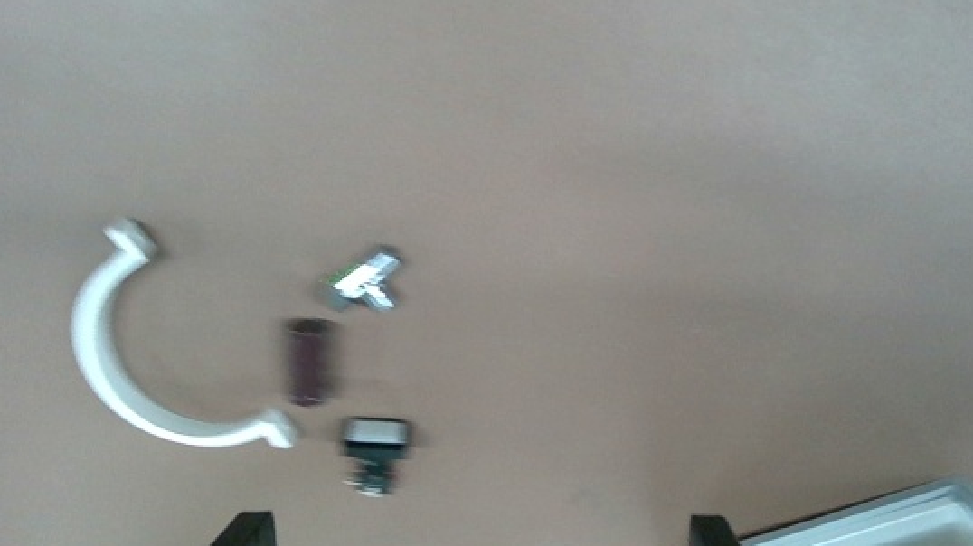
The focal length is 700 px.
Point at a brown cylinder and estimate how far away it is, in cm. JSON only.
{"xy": [311, 362], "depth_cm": 51.7}
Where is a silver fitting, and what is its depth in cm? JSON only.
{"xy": [368, 279], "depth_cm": 50.7}
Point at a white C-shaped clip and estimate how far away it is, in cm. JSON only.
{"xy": [100, 357], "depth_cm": 50.7}
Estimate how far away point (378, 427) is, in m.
0.547
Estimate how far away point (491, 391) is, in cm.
56.3
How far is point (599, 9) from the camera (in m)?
0.480
